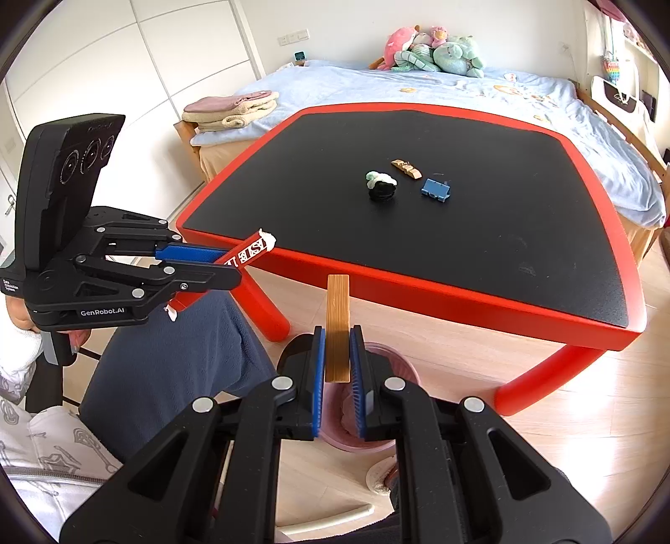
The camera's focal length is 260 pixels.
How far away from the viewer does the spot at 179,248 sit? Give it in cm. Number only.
15.1
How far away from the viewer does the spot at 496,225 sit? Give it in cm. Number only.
24.3
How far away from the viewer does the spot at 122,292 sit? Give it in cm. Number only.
9.6
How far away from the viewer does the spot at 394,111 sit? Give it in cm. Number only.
49.0
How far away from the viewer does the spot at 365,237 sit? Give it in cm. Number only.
27.0
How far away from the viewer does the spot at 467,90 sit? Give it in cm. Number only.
75.5
